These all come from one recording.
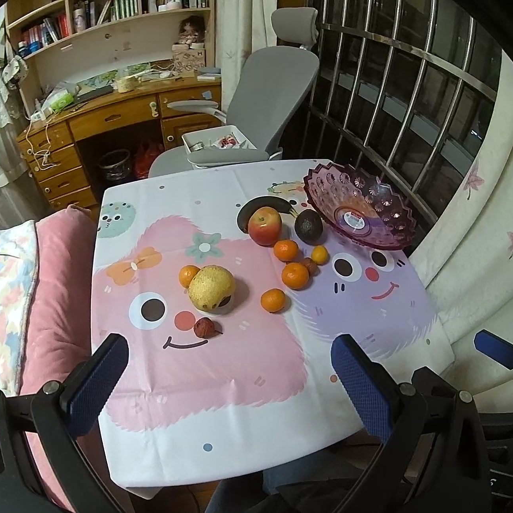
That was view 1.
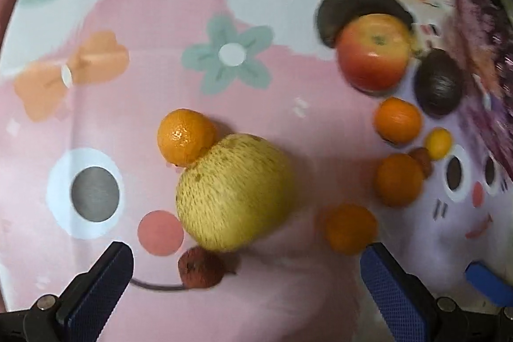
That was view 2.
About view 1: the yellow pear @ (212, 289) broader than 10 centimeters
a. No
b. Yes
a
